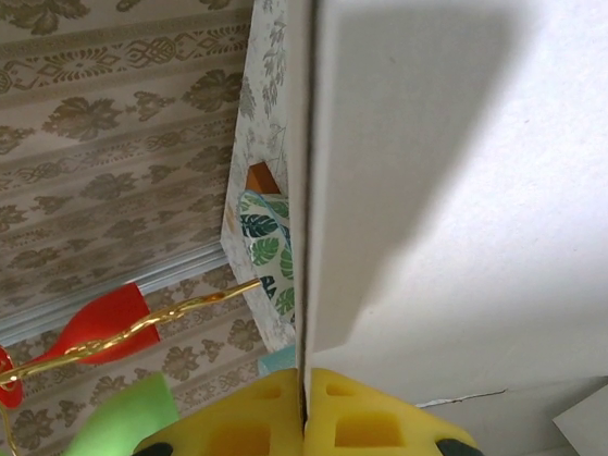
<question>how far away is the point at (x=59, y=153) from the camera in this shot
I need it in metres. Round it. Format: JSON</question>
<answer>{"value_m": 0.44}</answer>
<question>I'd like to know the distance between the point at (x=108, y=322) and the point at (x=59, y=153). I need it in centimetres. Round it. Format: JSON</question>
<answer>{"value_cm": 19}</answer>
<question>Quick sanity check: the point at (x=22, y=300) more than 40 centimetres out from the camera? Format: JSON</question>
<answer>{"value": true}</answer>
